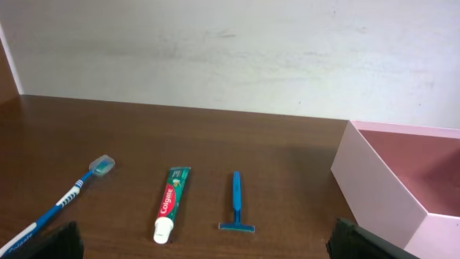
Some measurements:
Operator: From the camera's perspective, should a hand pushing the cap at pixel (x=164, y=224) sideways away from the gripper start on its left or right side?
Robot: right
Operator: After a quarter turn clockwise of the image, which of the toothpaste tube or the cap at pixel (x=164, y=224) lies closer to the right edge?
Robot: the toothpaste tube
